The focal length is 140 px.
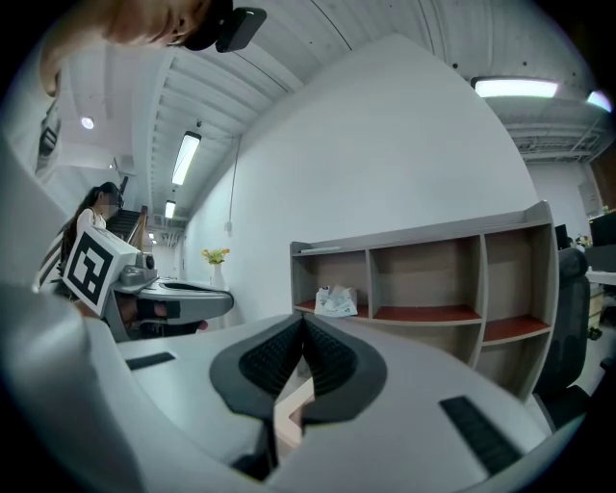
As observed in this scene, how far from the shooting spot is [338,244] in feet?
1.958

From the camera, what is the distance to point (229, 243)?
4.387 feet

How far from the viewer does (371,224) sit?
0.527 meters

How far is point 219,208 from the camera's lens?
1.645 metres

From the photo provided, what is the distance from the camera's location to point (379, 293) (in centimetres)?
45.8

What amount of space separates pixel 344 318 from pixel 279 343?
1.334 ft

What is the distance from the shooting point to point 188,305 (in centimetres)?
11.8

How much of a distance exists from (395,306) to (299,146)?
97.9 centimetres

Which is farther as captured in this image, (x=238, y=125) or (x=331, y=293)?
(x=238, y=125)

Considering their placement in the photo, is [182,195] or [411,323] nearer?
[411,323]

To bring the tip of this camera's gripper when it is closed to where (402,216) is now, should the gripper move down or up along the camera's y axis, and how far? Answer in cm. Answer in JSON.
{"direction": "up", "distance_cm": 15.4}

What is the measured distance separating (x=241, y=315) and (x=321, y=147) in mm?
1358

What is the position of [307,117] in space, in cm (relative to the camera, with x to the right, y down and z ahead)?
(0.1, -85.8, 80.2)

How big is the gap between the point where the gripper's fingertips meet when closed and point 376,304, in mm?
409

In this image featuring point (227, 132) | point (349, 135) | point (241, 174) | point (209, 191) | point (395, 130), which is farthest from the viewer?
point (209, 191)

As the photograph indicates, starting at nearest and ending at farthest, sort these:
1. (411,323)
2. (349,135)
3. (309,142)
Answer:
(411,323)
(349,135)
(309,142)

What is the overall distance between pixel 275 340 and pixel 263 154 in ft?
4.478

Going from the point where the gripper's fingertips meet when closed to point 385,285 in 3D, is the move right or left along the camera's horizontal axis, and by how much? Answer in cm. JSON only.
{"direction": "right", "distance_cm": 28.5}

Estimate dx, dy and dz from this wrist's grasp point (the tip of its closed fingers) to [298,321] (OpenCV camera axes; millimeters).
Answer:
(1, 3, -7)

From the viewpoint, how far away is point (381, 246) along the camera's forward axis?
0.379m

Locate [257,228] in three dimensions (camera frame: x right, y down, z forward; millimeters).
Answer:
(-364, -117, 1026)

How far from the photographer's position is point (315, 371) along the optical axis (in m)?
0.085

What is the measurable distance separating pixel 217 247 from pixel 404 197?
183.2 centimetres

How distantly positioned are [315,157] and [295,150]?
19.9 centimetres

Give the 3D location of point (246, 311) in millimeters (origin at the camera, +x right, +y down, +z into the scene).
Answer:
(-480, 530, 1049)

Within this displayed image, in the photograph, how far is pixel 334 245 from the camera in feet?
1.991

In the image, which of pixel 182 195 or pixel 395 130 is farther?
pixel 182 195
